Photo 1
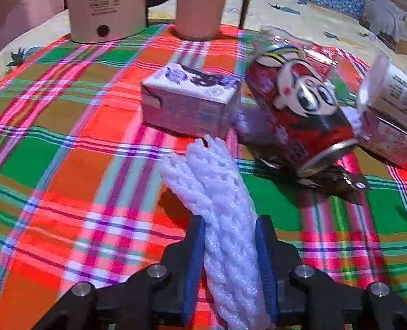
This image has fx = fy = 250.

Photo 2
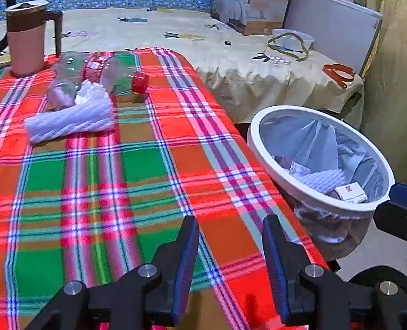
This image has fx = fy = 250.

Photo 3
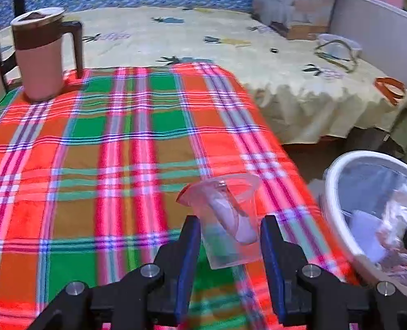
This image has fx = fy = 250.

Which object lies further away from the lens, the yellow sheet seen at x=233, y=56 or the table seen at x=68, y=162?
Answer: I think the yellow sheet.
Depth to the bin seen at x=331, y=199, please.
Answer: Maybe 251 mm.
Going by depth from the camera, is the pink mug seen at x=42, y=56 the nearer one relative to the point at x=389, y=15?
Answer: Yes
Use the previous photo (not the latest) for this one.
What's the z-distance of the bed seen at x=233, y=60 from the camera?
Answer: That's 797 mm.
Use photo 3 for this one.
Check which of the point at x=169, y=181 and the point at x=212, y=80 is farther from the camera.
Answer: The point at x=212, y=80 is farther.
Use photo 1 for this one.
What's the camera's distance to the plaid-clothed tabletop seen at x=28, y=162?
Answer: The depth is 169 mm.
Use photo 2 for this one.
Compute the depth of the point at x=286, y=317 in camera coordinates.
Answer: The camera is 64 mm from the point at x=286, y=317.
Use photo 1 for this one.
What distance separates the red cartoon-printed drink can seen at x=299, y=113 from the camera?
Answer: The camera is 142 mm from the red cartoon-printed drink can seen at x=299, y=113.
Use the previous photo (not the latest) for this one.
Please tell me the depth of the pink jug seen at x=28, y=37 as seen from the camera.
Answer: 334 mm or so.
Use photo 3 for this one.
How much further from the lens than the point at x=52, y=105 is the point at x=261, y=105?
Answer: That's about 319 mm.
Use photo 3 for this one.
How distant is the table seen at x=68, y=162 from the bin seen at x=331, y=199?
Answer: Looks like 291 mm.
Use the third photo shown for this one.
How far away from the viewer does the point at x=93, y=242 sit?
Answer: Roughly 193 mm.
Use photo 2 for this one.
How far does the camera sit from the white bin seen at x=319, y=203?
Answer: I'd estimate 258 mm.
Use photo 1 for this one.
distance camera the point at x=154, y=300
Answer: Approximately 70 mm.
